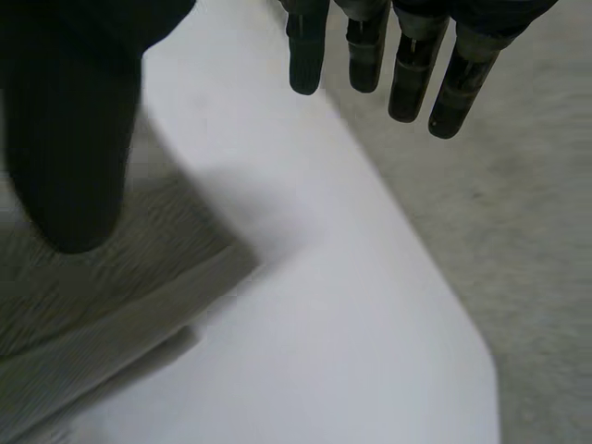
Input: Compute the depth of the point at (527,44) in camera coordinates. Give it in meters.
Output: Approx. 0.466 m.
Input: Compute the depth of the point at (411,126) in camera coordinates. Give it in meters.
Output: Approx. 0.553 m.
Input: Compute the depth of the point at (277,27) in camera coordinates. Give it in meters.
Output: Approx. 0.579 m.
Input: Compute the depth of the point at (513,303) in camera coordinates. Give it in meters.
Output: Approx. 0.546 m.
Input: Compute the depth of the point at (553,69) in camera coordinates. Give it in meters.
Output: Approx. 0.460 m.
